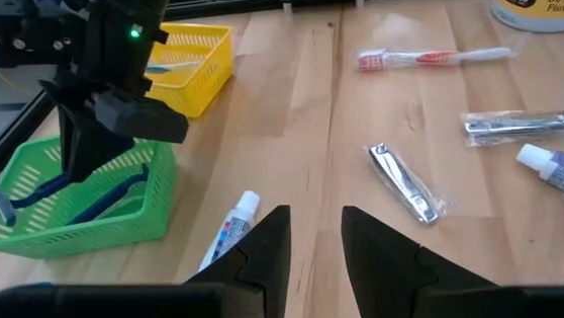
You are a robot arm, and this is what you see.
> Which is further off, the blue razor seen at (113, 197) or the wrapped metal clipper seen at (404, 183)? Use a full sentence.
Of the two, the blue razor seen at (113, 197) and the wrapped metal clipper seen at (404, 183), the farther is the blue razor.
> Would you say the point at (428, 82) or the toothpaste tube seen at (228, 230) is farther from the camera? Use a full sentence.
Between the point at (428, 82) and the toothpaste tube seen at (228, 230), the greater distance from the camera belongs to the point at (428, 82).
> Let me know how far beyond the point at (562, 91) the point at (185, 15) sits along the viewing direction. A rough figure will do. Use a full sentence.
The extra depth of the point at (185, 15) over the point at (562, 91) is 24 cm.
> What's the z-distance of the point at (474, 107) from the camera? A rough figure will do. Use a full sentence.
The distance from the camera to the point at (474, 107) is 31 cm.
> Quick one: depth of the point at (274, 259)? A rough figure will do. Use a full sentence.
Relative to the camera, the point at (274, 259) sits at a depth of 7 cm.
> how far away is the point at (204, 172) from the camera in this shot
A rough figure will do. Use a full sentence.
The camera depth at the point at (204, 172) is 33 cm.
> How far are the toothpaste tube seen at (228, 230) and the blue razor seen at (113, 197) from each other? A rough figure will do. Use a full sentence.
In the real scene, the toothpaste tube seen at (228, 230) and the blue razor seen at (113, 197) are separated by 13 cm, point to point.
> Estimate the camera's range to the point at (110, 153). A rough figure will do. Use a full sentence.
Relative to the camera, the point at (110, 153) sits at a depth of 26 cm.
